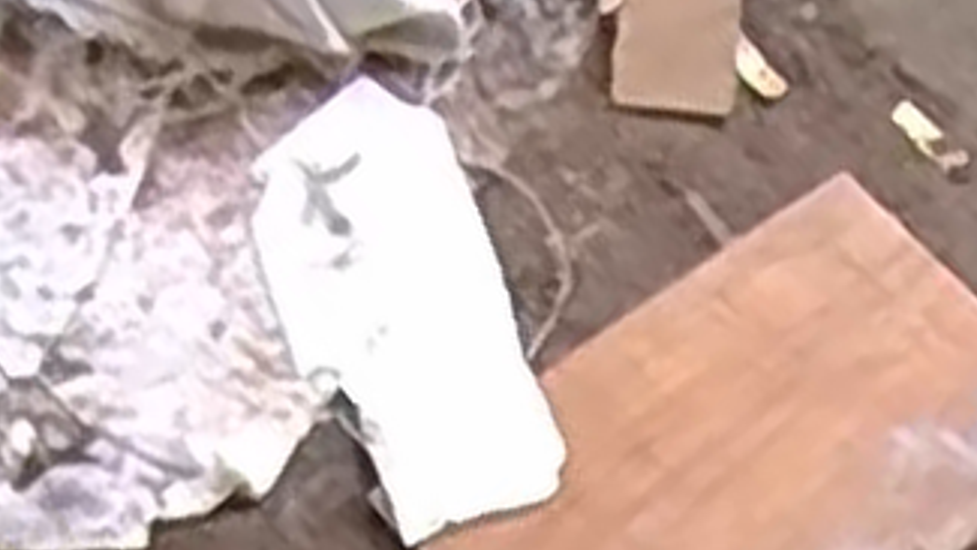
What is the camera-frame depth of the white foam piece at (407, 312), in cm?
98.7
